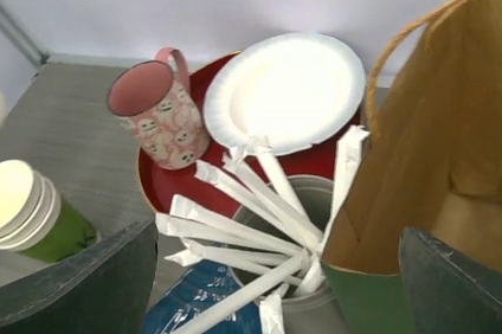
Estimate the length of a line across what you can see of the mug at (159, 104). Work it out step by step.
Actual size ≈ 13.7 cm
Opposite edges: (135, 65), (194, 161)
Size in the image = √((194 - 135)² + (161 - 65)²) = 113 px
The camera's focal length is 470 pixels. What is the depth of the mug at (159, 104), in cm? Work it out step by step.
Distance from the camera = focal length · actual size / size in the image = 470 · 13.7 / 113 = 57.0 cm
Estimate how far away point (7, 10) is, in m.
0.813
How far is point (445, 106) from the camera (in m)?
0.346
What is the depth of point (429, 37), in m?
0.264
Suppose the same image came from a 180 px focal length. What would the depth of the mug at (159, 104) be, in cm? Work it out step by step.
Distance from the camera = focal length · actual size / size in the image = 180 · 13.7 / 113 = 21.8 cm
